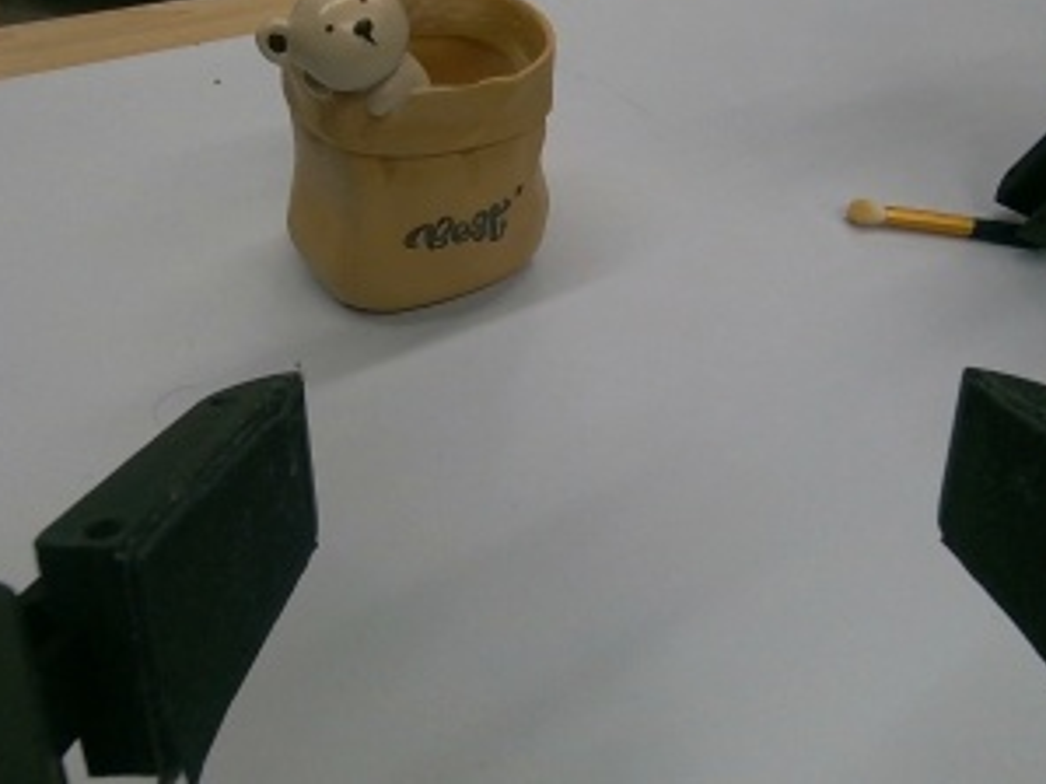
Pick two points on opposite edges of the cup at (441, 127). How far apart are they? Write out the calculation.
Physical span ~ 7.1 cm
Edges: (292, 127), (543, 127)
Span in the image = 543 - 292 = 251 px
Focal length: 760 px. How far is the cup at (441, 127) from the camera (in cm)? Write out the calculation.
Distance = focal length * physical span / span in the image = 760 * 7.1 / 251 = 21.5 cm
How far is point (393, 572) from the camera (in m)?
0.191
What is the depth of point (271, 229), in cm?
27.2
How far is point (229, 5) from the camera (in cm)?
42.2
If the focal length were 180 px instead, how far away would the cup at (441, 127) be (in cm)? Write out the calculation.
Distance = focal length * physical span / span in the image = 180 * 7.1 / 251 = 5.1 cm
